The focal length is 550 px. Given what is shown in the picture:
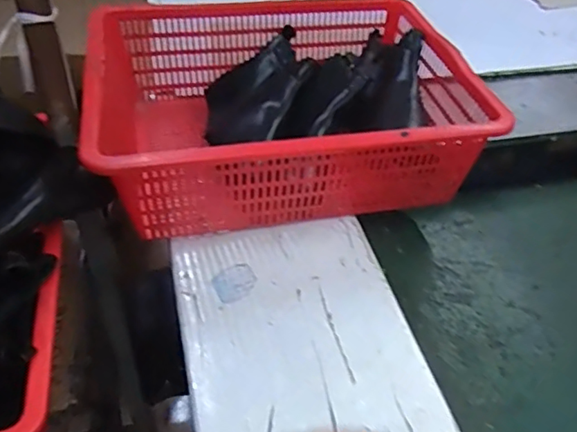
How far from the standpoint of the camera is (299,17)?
0.85 m

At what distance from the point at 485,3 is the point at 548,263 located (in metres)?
0.72

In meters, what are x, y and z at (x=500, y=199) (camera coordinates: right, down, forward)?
(0.324, -0.025, 0.830)

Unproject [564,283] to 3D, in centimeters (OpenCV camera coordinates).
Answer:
(35.7, 8.7, 70.0)

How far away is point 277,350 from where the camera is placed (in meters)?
0.56

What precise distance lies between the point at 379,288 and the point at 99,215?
1.296ft

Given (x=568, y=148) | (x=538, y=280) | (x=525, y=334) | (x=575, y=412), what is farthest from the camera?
(x=568, y=148)

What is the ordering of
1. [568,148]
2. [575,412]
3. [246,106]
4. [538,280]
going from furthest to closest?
[568,148]
[246,106]
[538,280]
[575,412]

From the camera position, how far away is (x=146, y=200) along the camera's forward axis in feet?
1.99

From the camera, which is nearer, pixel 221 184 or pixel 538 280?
pixel 221 184

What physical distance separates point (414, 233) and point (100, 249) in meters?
0.44

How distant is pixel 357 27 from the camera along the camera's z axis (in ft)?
2.90

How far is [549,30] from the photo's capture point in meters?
1.14

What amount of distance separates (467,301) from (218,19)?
536mm

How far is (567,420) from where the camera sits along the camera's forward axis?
0.56 m

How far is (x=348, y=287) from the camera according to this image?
24.46 inches

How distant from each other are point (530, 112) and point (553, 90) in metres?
0.10

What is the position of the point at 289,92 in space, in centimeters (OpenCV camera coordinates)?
(0.2, -17.3, 77.9)

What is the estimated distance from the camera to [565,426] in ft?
1.81

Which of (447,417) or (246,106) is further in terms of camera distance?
(246,106)

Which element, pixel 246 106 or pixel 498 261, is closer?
pixel 498 261

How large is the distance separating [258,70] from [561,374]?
1.883 ft

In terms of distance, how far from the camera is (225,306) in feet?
1.98
